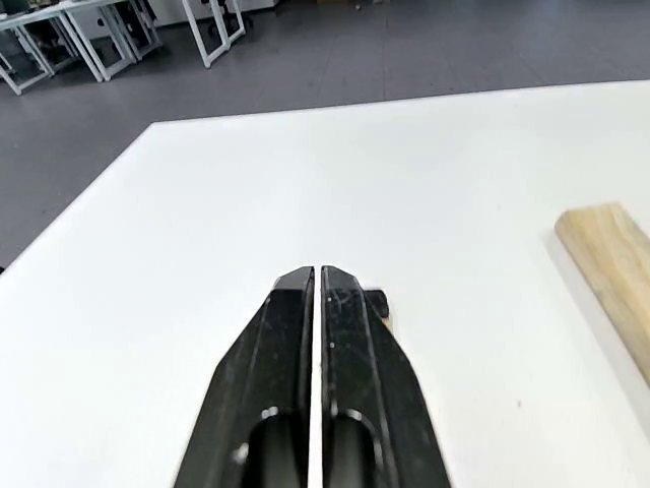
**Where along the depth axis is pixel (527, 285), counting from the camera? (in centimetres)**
about 20 centimetres

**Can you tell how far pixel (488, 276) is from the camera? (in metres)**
about 0.20 metres

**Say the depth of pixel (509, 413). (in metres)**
about 0.15 metres

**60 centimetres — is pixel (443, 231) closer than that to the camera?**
yes

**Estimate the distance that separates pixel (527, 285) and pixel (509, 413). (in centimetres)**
about 8 centimetres

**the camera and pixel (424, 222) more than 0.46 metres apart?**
no

